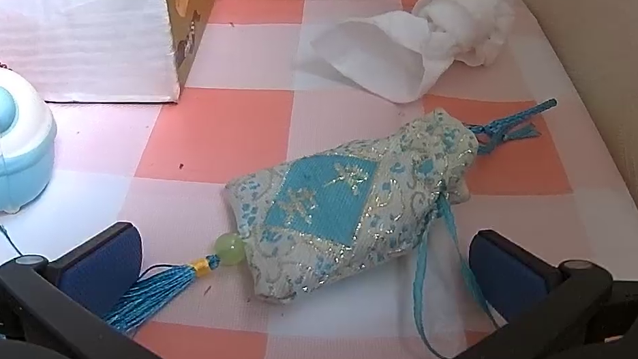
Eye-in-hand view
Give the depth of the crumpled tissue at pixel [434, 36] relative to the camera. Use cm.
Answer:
20.9 cm
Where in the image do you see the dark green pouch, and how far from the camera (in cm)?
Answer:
There isn't a dark green pouch in this view.
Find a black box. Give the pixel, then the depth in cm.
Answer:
I don't see a black box.
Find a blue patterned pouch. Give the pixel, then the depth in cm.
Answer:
[345, 207], 14.2 cm
